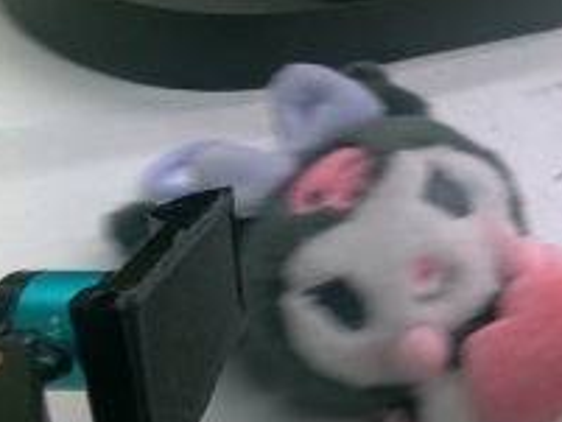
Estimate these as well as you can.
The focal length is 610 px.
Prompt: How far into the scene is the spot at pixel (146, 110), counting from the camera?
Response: 20.8 centimetres or so.

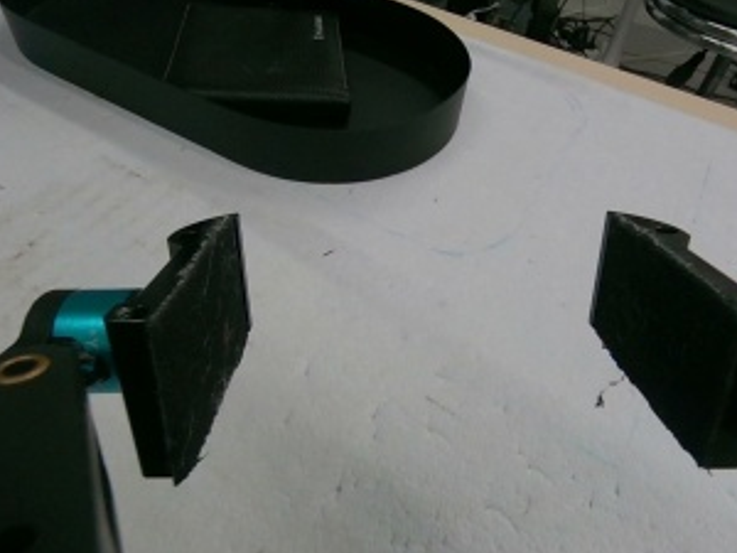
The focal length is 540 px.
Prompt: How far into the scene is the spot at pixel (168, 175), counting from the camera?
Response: 25.0 centimetres or so.

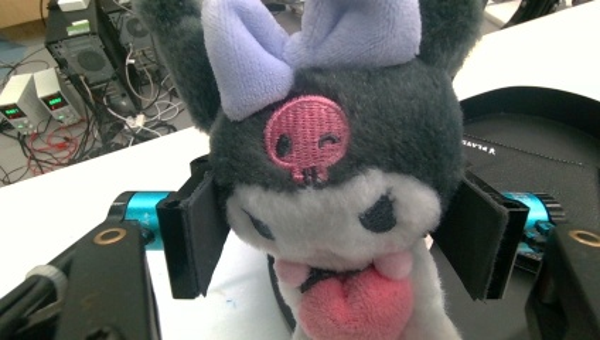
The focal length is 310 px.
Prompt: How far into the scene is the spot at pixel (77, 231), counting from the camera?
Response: 22.1 centimetres or so.

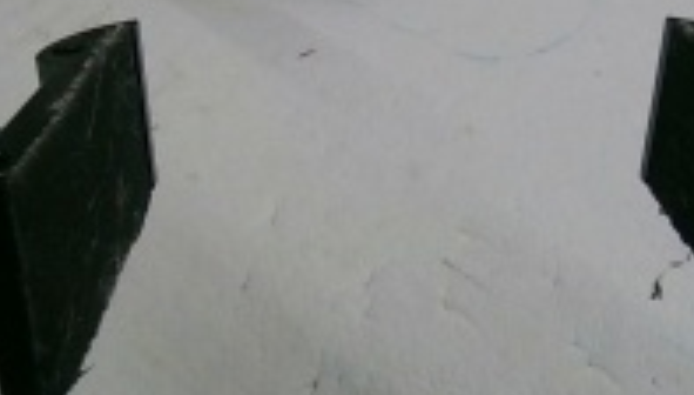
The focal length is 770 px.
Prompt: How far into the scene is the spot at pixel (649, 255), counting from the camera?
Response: 19.1 centimetres or so.

